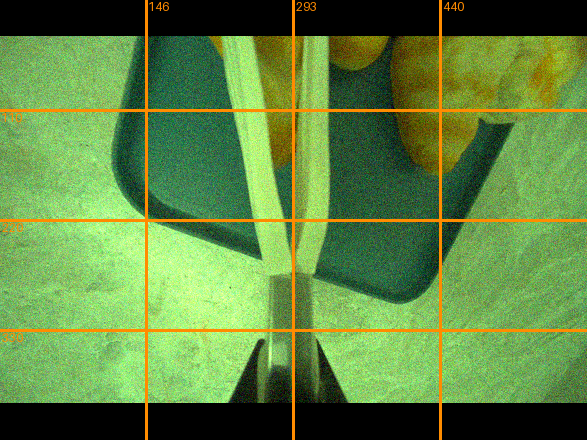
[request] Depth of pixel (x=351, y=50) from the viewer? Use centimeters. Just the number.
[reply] 12.2
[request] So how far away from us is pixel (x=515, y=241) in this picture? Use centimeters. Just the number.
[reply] 23.0
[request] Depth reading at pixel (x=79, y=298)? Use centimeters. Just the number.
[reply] 14.5
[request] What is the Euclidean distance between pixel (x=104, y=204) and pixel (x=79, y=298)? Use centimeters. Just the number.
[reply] 6.6
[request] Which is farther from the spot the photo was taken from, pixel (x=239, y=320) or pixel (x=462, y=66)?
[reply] pixel (x=239, y=320)
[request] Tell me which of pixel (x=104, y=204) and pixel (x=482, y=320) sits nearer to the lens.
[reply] pixel (x=104, y=204)
